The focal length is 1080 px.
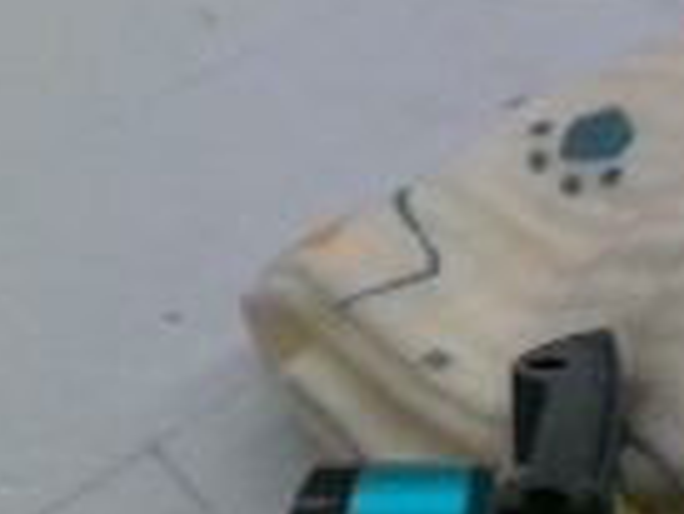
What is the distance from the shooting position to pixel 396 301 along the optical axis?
0.111 meters

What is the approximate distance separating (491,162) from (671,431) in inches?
1.97

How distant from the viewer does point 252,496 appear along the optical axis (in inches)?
5.35

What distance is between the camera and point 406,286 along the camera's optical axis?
11.3 cm

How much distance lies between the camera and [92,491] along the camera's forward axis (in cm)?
13.9

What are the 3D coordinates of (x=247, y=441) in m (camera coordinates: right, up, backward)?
(-0.011, -0.023, -0.141)

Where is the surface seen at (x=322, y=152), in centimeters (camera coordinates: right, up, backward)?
(-0.2, 1.6, -17.7)

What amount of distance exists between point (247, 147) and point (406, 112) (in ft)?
0.085

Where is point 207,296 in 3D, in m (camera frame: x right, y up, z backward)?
(-0.018, -0.006, -0.159)

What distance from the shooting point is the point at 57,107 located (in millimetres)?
188

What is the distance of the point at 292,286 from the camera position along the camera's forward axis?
116 millimetres

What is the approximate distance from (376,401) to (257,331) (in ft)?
0.063

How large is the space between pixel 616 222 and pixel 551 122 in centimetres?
2.4

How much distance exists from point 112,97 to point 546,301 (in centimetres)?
10.1

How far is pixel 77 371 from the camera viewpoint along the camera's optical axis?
5.96 inches

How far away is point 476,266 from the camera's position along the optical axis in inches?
4.54

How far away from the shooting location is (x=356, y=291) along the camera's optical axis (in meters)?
0.112

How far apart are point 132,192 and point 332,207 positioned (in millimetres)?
29
